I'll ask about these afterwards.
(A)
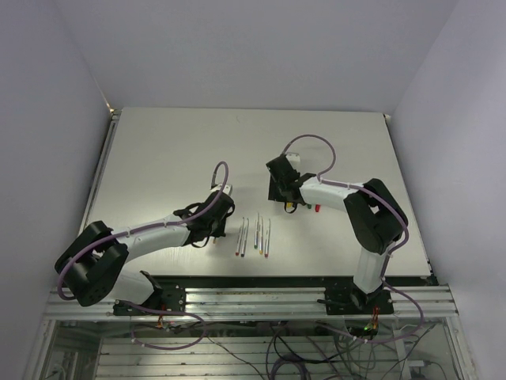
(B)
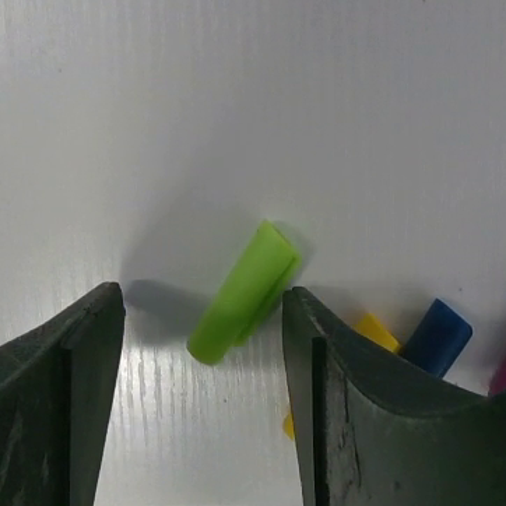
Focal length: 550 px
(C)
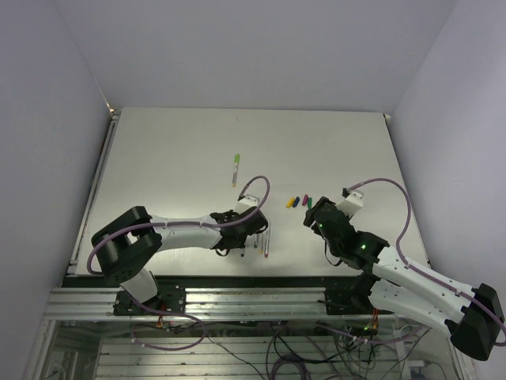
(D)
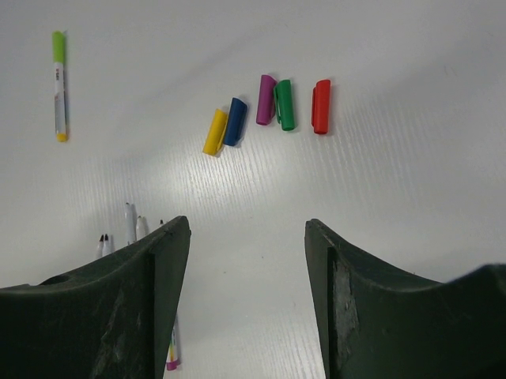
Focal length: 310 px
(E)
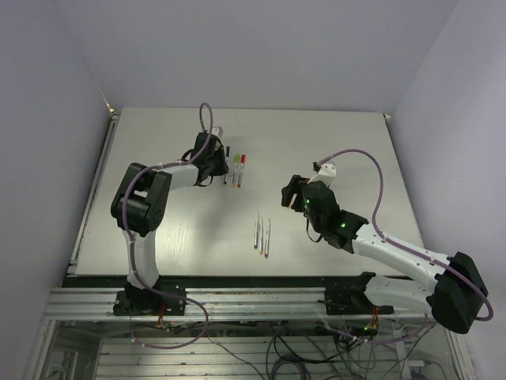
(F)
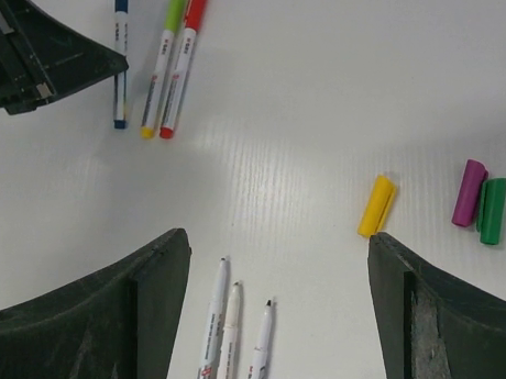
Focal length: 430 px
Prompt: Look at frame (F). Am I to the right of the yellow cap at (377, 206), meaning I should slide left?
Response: No

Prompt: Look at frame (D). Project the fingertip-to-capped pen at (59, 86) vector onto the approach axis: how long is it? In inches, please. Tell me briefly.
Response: 9.7 in ahead.

